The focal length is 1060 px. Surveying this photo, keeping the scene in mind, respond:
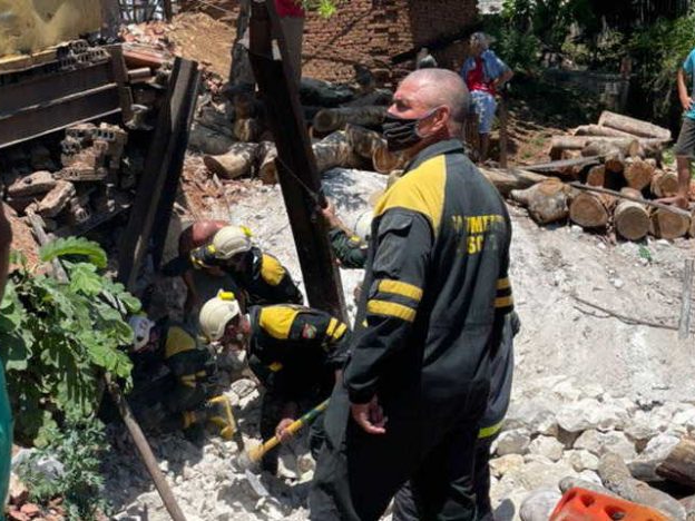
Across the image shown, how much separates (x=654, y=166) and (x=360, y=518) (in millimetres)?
7327

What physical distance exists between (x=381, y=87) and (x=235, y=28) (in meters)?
1.90

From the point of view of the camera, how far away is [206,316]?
6.11 meters

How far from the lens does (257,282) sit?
21.2 ft

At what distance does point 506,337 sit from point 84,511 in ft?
6.69

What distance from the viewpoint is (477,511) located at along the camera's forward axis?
14.2 ft

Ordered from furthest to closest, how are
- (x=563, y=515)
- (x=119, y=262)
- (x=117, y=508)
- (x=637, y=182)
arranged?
(x=637, y=182) > (x=119, y=262) > (x=117, y=508) > (x=563, y=515)

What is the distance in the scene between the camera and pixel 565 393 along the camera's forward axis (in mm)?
6891

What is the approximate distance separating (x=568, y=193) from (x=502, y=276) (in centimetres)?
561

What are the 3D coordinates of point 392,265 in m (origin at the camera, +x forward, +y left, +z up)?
(3.47, -0.15, -0.02)

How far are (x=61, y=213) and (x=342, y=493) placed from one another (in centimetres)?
297

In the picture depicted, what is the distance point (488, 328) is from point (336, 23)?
995 centimetres

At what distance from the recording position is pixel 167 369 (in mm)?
6092

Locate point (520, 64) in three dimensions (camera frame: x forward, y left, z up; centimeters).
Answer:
(1459, -237, 269)

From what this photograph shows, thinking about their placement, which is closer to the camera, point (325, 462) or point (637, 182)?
point (325, 462)

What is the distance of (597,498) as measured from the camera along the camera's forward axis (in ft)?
14.7

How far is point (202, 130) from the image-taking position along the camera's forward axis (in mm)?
9749

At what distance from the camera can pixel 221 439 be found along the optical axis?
6.37m

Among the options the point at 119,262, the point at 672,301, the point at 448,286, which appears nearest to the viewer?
the point at 448,286

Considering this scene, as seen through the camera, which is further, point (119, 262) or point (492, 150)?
point (492, 150)

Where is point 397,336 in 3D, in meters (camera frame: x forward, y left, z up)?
(3.48, -0.16, -0.25)

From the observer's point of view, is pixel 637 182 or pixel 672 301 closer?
pixel 672 301

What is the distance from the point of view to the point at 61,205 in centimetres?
594
